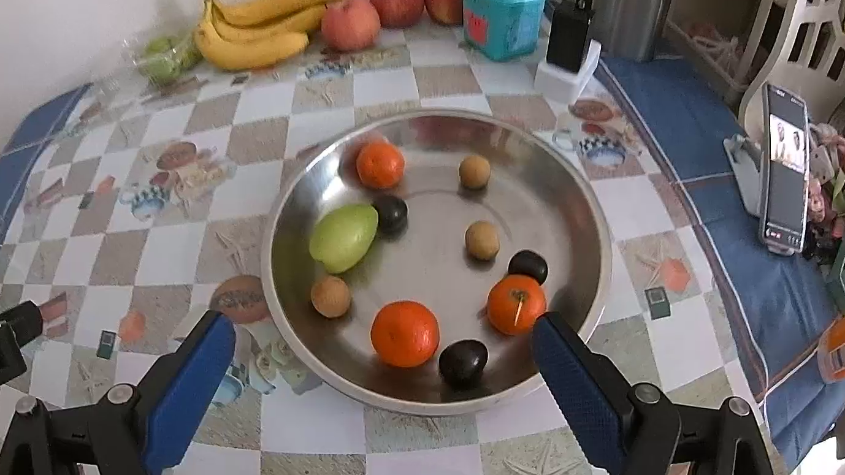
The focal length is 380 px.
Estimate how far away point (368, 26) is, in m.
0.408
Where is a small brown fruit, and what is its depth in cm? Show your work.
Pixel: (328, 293)
Edges: (321, 278), (340, 316)
Size in the image = sqrt((340 - 321)**2 + (316 - 278)**2) = 42 px
Physical size ~ 2.7 cm
Depth = focal length * physical size / size in the image = 380 * 2.7 / 42 = 24.4 cm
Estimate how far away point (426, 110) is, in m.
0.306
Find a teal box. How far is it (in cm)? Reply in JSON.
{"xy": [503, 5], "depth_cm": 33.9}
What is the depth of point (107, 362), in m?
0.229
